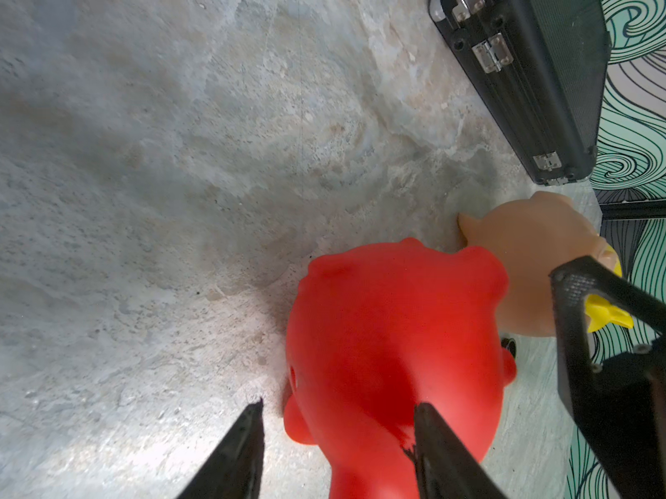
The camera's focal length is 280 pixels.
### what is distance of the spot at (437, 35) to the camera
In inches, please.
10.0 inches

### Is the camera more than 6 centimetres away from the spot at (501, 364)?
yes

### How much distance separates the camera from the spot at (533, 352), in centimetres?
43.0 centimetres

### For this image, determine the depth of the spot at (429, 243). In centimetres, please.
25.8 centimetres

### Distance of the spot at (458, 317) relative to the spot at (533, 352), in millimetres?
428 millimetres

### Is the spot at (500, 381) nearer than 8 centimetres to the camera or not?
no

